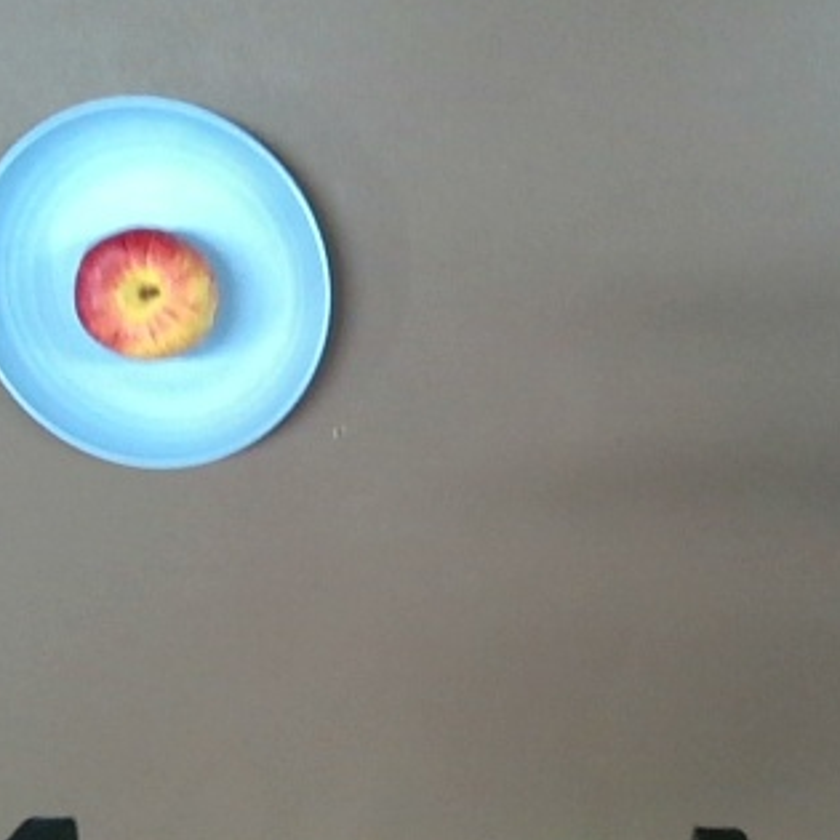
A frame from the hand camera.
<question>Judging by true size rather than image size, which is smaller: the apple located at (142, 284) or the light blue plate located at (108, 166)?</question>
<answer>the apple</answer>
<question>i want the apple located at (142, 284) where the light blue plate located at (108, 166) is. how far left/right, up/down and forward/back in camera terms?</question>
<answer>left by 3.2 cm, up by 7.3 cm, forward by 4.1 cm</answer>
